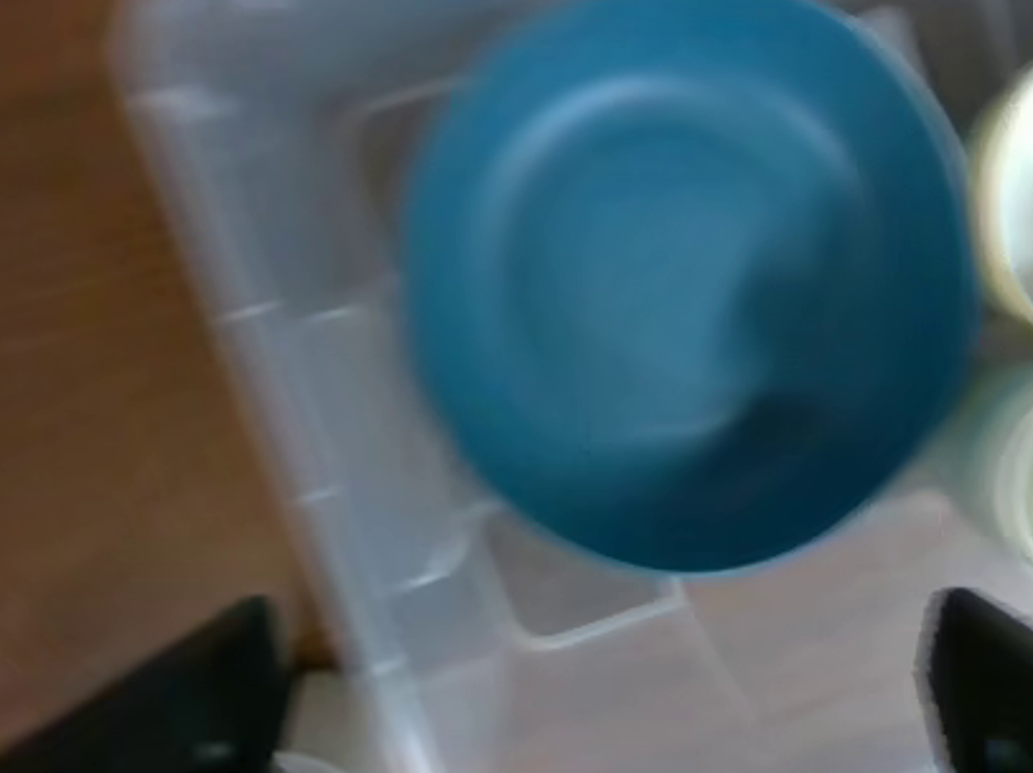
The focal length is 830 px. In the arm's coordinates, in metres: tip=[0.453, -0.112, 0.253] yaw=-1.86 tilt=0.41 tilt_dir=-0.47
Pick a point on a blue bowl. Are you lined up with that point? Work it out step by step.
Blue bowl: at (690, 275)
Where the gripper would land: (568, 400)
Gap right in the image ≈ 0.048 m
Gap up in the image ≈ 0.048 m
Image right, in the arm's axes = (cos(yaw), sin(yaw)) = (cos(-1.86), sin(-1.86)) = (-0.285, -0.958)
Image up, in the arm's axes = (-sin(yaw), cos(yaw)) = (0.958, -0.285)
Move = gap right × image right + gap up × image up = 0.048 × (-0.285, -0.958) + 0.048 × (0.958, -0.285) = (0.032, -0.060) m
New position = tip + move = (0.453, -0.112) + (0.032, -0.060) = (0.485, -0.172) m
Distance to move = √(0.032² + (-0.060)²) = 0.068 m
Lined up (within 0.02 m)? 0.068 ≥ 0.02, so no
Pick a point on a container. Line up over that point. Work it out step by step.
Container: at (576, 682)
Where the gripper would land: (568, 400)
Gap right in the image ≈ 0.005 m
Gap up in the image ≈ -0.132 m
Image right, in the arm's axes = (cos(yaw), sin(yaw)) = (cos(-1.86), sin(-1.86)) = (-0.285, -0.958)
Image up, in the arm's axes = (-sin(yaw), cos(yaw)) = (0.958, -0.285)
Move = gap right × image right + gap up × image up = 0.005 × (-0.285, -0.958) + (-0.132) × (0.958, -0.285) = (-0.128, 0.033) m
New position = tip + move = (0.453, -0.112) + (-0.128, 0.033) = (0.325, -0.079) m
Distance to move = √((-0.128)² + 0.033²) = 0.132 m
Lined up before moving (within 0.02 m)? 0.132 ≥ 0.02, so no
